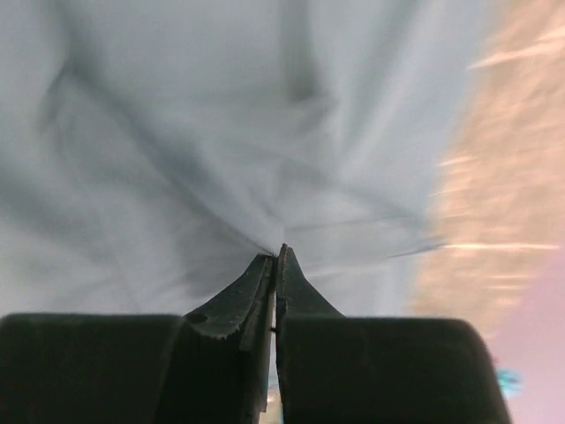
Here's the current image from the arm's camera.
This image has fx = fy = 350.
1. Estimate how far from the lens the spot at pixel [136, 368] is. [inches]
1.2in.
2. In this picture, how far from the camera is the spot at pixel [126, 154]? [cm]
14.3cm.
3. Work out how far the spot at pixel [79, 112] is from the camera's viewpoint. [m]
0.127m.
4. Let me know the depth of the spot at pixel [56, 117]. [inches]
4.8in.
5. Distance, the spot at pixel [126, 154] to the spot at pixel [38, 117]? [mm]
33mm.
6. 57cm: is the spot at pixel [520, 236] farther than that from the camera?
No.
